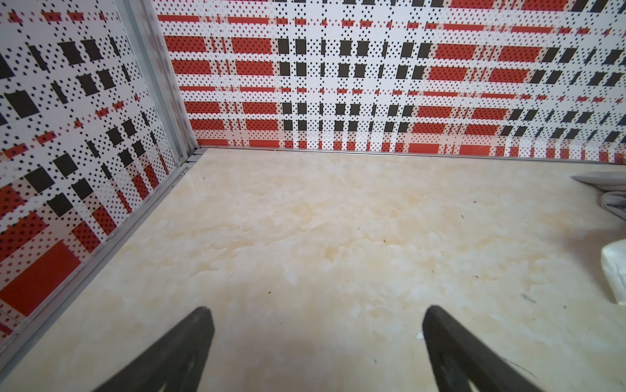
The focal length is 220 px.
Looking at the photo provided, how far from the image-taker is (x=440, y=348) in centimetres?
7.9

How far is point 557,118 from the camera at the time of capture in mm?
459

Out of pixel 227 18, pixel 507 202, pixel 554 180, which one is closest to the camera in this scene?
pixel 507 202

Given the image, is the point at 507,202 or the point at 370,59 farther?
the point at 370,59

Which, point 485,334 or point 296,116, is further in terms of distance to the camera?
point 296,116

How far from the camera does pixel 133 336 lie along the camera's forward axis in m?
0.19

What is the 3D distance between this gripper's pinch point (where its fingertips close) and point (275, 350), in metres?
0.12

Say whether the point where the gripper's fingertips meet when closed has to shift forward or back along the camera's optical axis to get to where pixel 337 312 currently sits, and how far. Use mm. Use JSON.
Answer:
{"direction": "forward", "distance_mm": 114}

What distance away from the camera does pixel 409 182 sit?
0.38 m

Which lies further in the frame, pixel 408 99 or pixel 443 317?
pixel 408 99

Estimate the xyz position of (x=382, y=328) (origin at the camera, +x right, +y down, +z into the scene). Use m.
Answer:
(0.059, 0.113, 0.198)

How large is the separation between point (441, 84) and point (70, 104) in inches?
22.69

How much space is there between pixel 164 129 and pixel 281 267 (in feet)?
1.24

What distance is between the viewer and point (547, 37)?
1.237ft

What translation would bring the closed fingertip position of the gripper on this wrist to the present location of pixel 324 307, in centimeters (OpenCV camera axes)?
(0.8, 5.1, 11.7)

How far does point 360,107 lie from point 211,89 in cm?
29.7

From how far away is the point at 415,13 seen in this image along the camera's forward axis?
0.36 metres

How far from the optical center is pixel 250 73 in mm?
415

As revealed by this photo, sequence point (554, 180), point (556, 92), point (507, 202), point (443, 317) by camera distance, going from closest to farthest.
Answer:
point (443, 317) < point (507, 202) < point (554, 180) < point (556, 92)

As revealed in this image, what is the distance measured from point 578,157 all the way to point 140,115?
0.90 metres

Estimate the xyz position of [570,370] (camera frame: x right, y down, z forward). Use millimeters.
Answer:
(204, 133, 177)

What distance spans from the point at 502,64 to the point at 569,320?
400 mm

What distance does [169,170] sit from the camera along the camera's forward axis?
46.3cm

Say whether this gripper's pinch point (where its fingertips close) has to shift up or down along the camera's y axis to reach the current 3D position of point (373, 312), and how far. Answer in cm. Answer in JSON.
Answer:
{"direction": "down", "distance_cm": 5.4}

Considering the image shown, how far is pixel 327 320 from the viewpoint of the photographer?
202mm

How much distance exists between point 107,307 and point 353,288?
237 mm

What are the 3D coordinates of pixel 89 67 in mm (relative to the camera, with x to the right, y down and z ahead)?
(-304, -158, 294)
